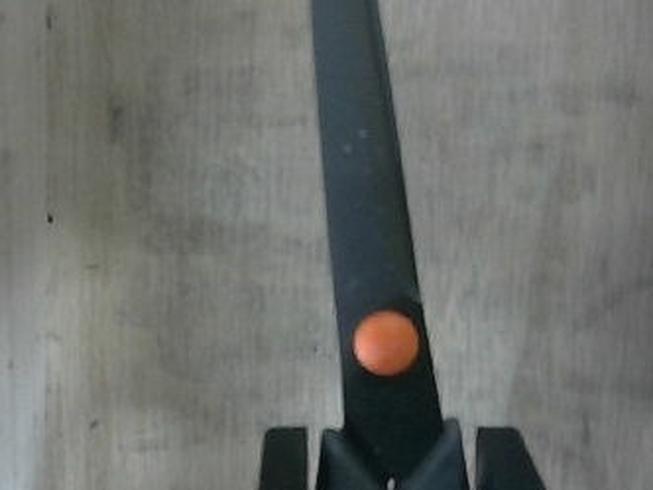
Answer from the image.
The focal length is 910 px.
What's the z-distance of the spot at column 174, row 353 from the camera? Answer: ~20.8 centimetres
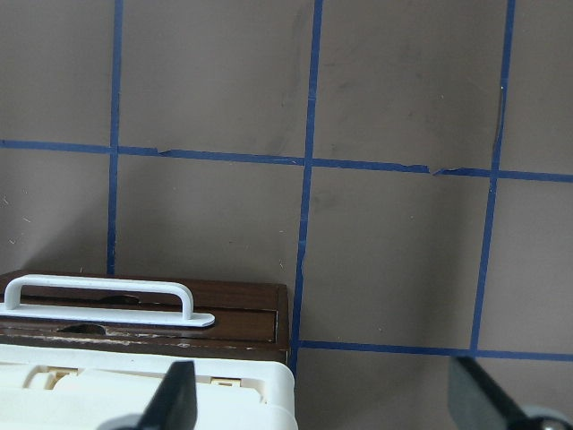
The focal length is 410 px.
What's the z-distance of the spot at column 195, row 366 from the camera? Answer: ~31.4 centimetres
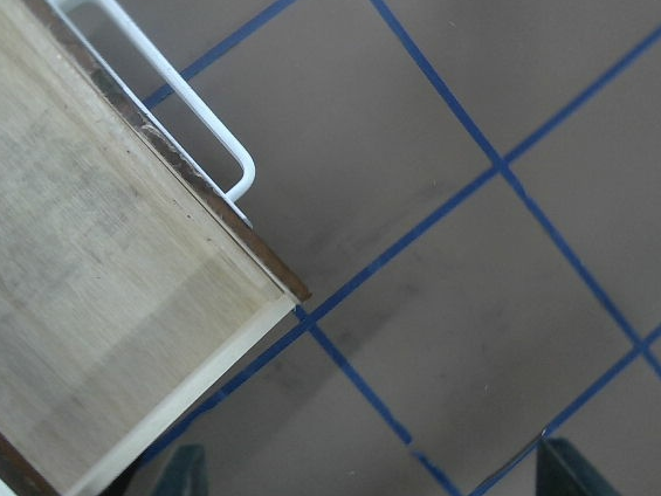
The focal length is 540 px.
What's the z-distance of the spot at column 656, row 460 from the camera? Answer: ~54.1 centimetres
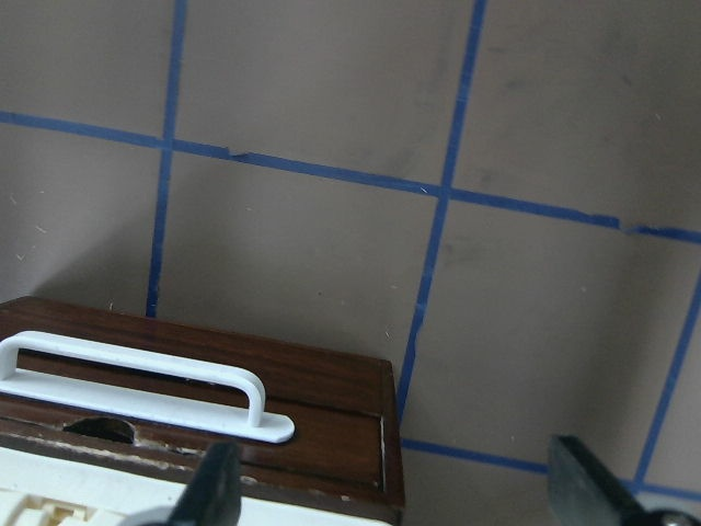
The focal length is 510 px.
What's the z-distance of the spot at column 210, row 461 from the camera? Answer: ~13.1 centimetres
